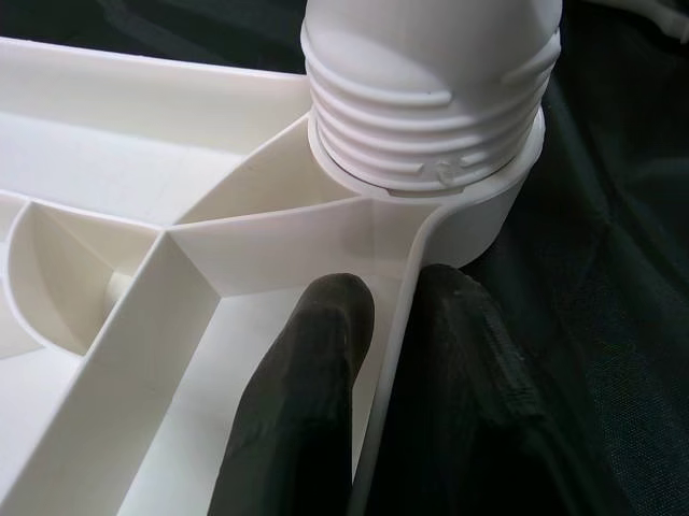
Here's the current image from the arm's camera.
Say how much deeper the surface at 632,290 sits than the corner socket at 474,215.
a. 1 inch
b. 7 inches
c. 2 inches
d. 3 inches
a
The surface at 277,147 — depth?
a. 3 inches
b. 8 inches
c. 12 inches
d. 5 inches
d
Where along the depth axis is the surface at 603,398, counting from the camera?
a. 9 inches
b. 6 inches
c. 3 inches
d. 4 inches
d
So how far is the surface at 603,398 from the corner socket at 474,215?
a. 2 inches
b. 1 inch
a
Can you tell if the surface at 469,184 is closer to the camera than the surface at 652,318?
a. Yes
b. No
a
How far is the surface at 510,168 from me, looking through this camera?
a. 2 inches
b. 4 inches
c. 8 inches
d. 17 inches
b
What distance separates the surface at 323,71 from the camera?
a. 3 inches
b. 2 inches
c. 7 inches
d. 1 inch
a
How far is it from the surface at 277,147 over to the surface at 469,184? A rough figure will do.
2 inches.
